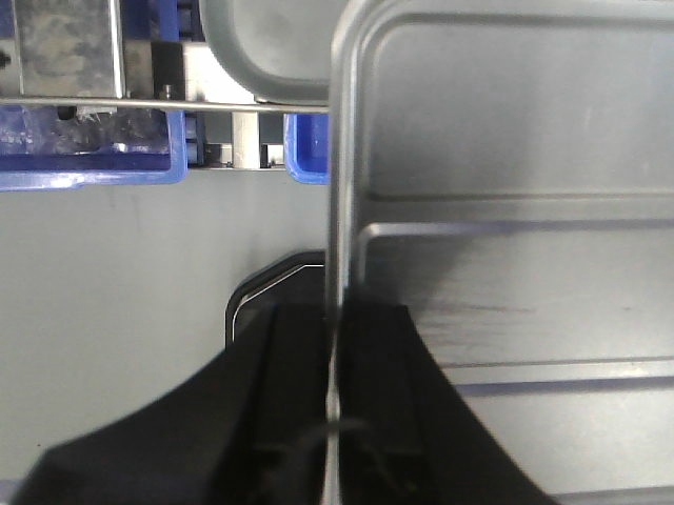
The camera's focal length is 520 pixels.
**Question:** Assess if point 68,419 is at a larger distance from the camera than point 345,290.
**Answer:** yes

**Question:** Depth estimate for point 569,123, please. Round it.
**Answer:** 5 inches

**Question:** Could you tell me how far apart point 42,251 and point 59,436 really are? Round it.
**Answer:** 16 inches

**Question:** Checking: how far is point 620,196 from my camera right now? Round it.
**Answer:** 5 inches

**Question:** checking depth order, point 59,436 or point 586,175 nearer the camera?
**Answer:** point 586,175

